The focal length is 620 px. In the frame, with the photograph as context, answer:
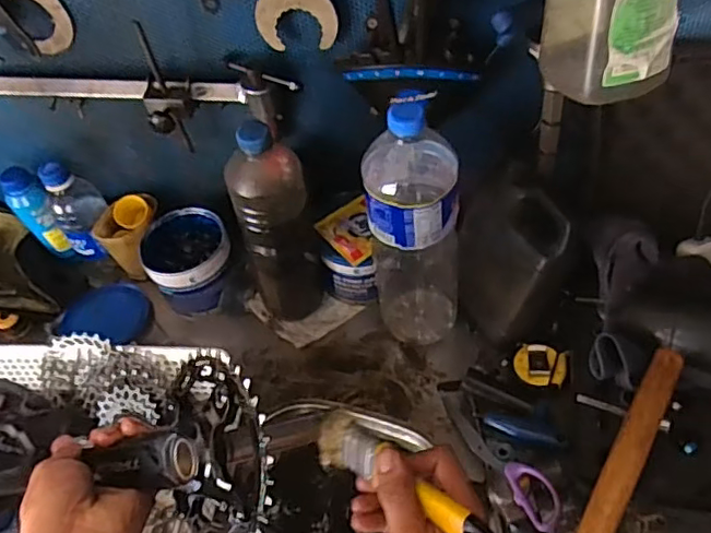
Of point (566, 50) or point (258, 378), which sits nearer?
point (566, 50)

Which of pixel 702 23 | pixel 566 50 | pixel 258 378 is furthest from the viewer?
pixel 258 378

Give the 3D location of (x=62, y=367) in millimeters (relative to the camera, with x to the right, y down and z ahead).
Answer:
(-310, 108, 680)

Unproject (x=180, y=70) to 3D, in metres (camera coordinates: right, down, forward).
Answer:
(-0.180, -0.203, 0.652)

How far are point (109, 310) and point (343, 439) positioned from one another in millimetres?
432

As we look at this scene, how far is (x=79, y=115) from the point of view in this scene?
706mm

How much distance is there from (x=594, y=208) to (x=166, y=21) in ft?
1.556

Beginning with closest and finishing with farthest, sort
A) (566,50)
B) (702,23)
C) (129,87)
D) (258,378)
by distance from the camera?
1. (566,50)
2. (702,23)
3. (129,87)
4. (258,378)

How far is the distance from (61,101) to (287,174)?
0.278m

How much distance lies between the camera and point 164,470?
1.413ft

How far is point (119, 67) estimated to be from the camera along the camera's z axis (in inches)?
25.97

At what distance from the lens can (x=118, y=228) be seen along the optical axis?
0.784 metres

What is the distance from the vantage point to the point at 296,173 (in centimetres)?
61.2

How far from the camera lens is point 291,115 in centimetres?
67.2

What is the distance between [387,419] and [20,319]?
19.02 inches

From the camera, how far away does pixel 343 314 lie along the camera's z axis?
0.757m

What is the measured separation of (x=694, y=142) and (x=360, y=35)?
1.153 ft

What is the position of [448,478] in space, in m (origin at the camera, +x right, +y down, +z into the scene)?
(0.067, 0.152, 0.439)

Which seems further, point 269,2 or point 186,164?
point 186,164

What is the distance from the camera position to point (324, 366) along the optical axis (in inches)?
28.12

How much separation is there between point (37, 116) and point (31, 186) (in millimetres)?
100

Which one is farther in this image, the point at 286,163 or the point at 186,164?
the point at 186,164

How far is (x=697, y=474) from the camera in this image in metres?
0.531
